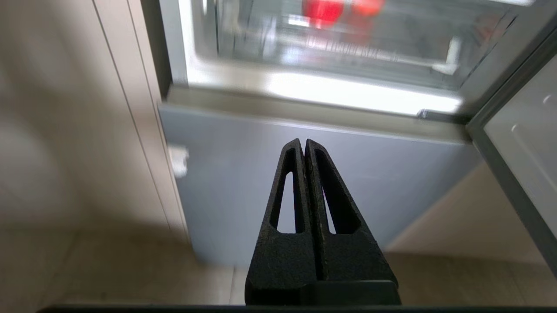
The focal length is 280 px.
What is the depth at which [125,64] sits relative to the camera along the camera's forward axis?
50.0cm

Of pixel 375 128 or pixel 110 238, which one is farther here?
pixel 110 238

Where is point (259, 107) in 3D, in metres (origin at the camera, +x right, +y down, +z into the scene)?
(-0.035, -0.086, 0.496)

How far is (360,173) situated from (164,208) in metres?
0.62

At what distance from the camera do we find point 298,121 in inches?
19.12

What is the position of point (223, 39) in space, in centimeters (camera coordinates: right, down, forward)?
(-9.1, -19.1, 46.0)

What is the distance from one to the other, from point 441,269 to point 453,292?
0.09 metres

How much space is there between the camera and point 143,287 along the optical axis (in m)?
1.01

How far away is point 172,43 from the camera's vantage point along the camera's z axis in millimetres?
448

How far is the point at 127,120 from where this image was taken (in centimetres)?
60.3

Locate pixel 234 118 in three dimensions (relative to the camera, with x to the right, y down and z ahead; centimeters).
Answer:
(-7.6, -6.4, 47.6)

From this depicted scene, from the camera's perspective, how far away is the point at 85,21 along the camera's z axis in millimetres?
443

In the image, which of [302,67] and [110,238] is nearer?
[302,67]

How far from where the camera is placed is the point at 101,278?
1.00m

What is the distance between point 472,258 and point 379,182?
0.91 m

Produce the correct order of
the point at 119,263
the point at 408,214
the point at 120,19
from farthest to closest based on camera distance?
the point at 119,263 > the point at 408,214 > the point at 120,19

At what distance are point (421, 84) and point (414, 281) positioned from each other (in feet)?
2.93

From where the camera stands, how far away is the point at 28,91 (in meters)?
0.55

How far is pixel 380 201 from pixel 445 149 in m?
0.19

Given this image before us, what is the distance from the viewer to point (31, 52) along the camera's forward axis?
48.8 cm

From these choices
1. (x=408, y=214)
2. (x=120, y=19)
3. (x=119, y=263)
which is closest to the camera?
(x=120, y=19)

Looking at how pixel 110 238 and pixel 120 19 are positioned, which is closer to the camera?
pixel 120 19

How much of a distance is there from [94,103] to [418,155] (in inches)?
25.25
